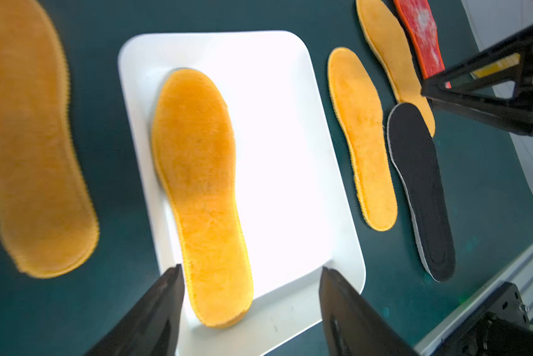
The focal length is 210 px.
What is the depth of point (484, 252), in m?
0.330
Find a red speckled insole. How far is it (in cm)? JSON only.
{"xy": [410, 1], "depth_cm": 35.4}
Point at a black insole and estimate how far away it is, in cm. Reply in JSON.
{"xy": [412, 150], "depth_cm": 30.9}
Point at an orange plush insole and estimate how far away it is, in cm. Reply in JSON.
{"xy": [192, 132], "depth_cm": 20.8}
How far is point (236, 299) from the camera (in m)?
0.204
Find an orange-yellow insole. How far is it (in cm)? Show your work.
Pixel: (355, 100)
Opposite edges: (341, 47), (390, 227)
Size in pixels = √((390 - 341)² + (227 - 47)²) = 187 px
True size ≈ 23.9 cm
Distance from the camera = focal length × true size / size in pixels = 210 × 23.9 / 187 = 26.8 cm
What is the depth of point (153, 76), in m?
0.212
